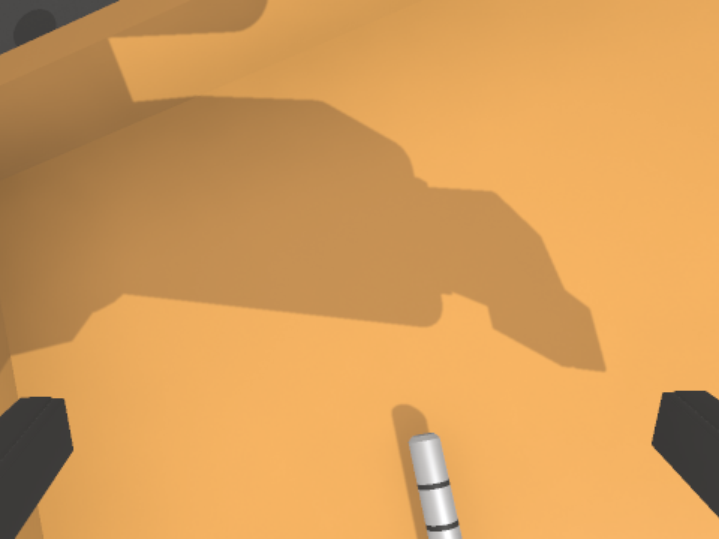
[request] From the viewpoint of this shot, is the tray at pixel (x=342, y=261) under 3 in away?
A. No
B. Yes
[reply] A
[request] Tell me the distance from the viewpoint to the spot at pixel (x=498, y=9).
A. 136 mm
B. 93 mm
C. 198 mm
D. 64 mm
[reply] A
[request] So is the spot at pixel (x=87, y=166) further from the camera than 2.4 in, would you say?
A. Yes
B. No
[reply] A
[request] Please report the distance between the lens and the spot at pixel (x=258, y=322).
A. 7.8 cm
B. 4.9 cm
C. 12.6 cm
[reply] C
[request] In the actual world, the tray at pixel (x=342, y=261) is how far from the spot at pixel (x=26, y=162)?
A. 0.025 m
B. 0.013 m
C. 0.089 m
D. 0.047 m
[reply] C
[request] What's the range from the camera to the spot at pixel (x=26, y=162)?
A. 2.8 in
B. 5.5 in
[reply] B
